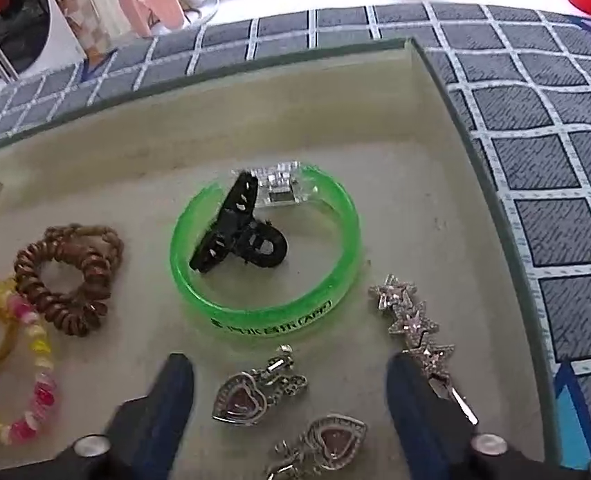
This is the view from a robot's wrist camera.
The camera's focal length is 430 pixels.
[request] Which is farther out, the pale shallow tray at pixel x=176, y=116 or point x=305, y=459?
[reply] The pale shallow tray at pixel x=176, y=116.
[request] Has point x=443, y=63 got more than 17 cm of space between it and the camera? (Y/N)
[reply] Y.
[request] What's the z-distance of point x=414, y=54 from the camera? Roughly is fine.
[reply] 19 cm.
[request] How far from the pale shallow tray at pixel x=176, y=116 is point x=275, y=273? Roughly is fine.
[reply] 11 cm.
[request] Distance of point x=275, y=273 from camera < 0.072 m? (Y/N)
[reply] N.
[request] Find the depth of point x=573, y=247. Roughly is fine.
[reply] 15 cm.
